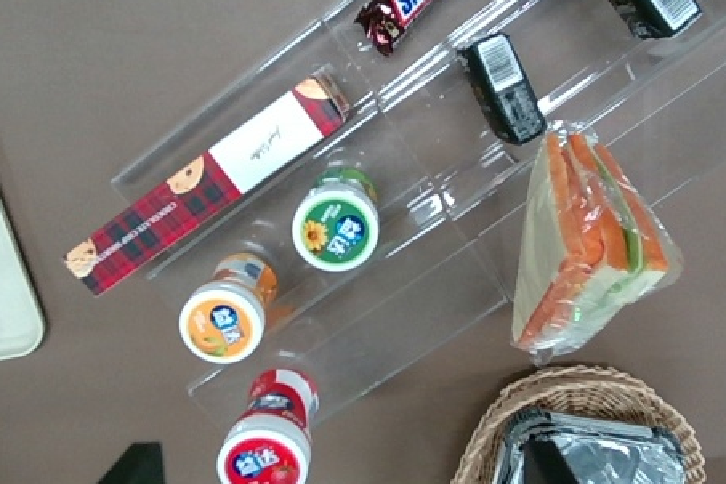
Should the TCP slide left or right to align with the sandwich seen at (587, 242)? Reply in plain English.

To bring the tool in line with the sandwich seen at (587, 242), nudge it right.

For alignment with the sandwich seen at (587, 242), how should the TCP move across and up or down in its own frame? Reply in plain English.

To line the gripper up with the sandwich seen at (587, 242) in its own frame, it should move 0.111 metres to the right and 0.028 metres up.

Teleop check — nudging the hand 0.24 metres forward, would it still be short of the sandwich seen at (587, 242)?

no

